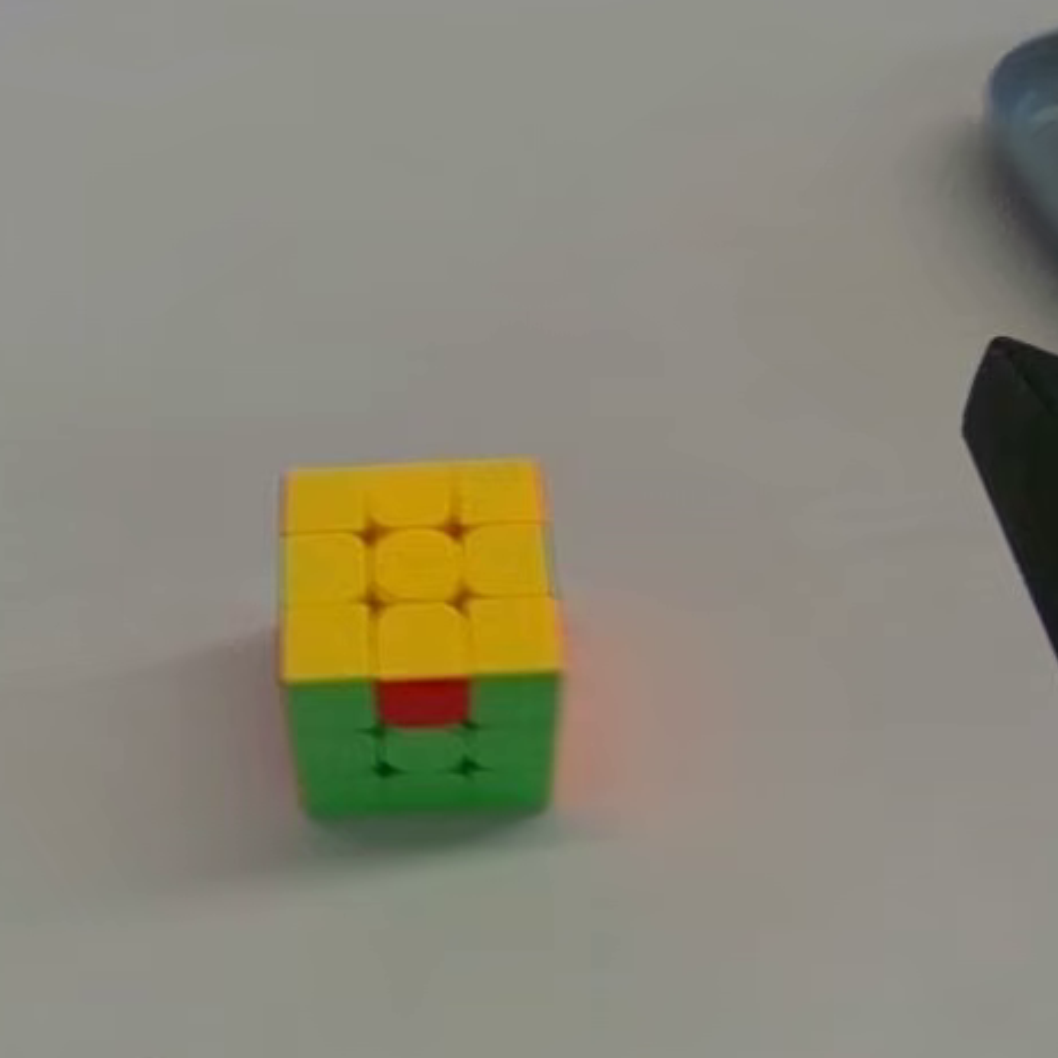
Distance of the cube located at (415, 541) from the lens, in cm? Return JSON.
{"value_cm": 30.8}
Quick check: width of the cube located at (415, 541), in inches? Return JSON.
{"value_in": 2.2}
